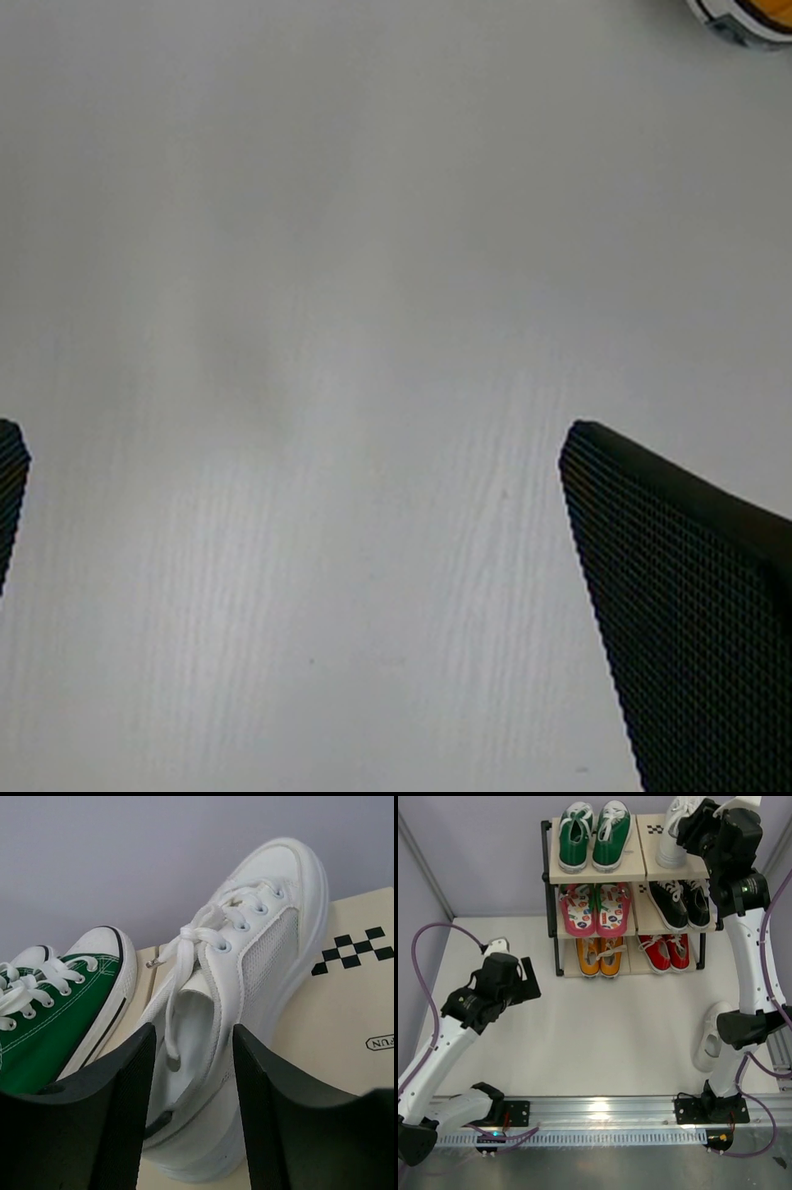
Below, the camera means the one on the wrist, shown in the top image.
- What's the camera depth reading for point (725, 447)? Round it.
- Looks like 41 cm.
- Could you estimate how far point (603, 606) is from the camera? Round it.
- 14 cm from the camera.
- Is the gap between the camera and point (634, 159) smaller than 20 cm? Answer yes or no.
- no
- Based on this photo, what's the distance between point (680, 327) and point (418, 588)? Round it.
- About 15 cm, straight-line.
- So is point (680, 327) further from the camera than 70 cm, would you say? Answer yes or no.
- no
